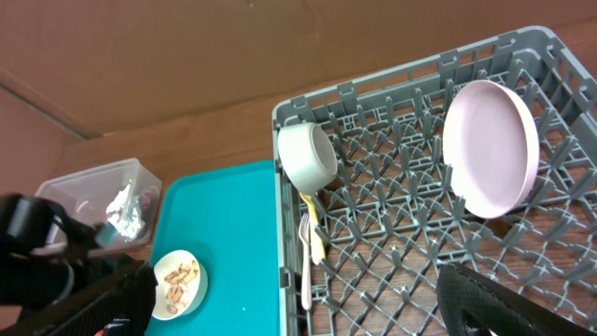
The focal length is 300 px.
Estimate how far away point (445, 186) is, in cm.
49.0
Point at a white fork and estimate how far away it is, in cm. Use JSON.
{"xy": [305, 266], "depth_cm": 49.8}
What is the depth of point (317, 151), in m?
0.461
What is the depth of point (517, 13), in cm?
58.3
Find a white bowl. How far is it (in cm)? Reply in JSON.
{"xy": [308, 154], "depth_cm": 43.3}
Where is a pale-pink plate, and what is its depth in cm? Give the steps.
Pixel: (490, 144)
Edges: (484, 79), (497, 216)
Apparent size = √((497 - 484)² + (216 - 79)²) = 138 px
Actual size ≈ 17.9 cm
Depth = focal length · actual size / apparent size = 300 · 17.9 / 138 = 38.9 cm
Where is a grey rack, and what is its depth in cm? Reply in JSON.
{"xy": [392, 308], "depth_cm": 44.5}
